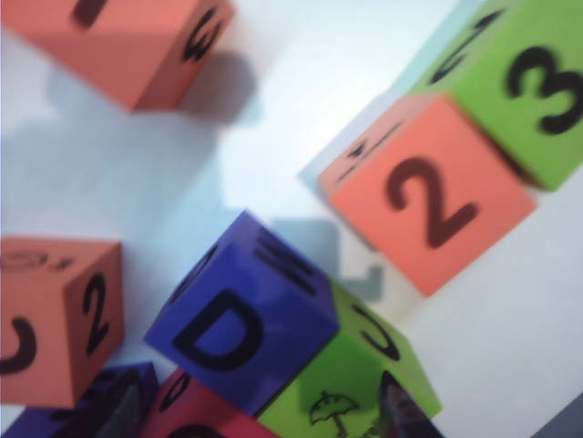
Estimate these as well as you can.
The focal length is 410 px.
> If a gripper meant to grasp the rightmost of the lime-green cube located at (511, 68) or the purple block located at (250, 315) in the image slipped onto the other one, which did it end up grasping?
the purple block
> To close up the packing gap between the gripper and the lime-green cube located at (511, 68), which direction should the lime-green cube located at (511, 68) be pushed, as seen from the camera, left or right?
left
